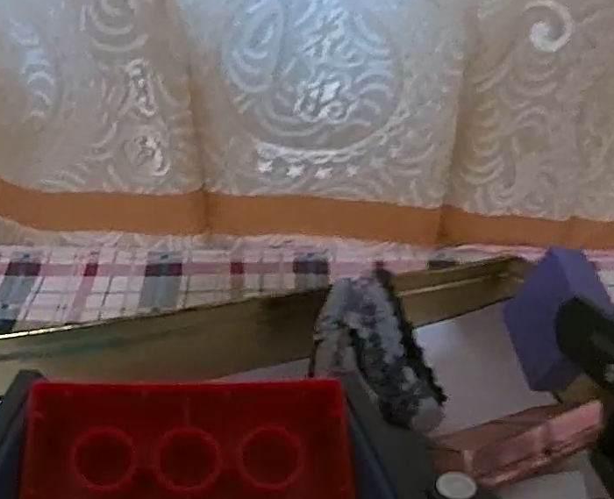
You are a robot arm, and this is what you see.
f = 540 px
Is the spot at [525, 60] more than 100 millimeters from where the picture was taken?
Yes.

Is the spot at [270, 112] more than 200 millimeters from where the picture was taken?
Yes.

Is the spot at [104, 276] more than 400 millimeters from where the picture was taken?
No.

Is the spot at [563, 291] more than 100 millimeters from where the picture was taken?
Yes.

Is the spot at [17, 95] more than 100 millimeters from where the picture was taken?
Yes.

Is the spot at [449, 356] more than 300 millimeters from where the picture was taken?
No.

